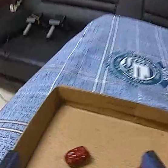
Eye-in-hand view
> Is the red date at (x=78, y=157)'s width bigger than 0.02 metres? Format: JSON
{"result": true}
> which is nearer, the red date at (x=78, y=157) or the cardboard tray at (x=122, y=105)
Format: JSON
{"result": "red date"}
